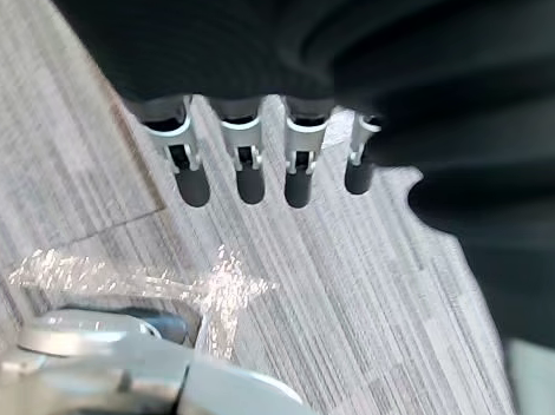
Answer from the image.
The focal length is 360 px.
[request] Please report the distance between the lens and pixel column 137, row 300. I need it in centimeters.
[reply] About 44.8 centimeters
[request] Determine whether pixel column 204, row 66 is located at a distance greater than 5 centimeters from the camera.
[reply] Yes
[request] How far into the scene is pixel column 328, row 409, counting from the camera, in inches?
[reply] About 19.2 inches
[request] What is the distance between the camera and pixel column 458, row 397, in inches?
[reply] About 21.8 inches
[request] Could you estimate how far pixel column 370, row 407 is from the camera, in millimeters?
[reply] About 505 millimeters
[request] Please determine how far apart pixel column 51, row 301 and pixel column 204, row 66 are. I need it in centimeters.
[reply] About 45.7 centimeters
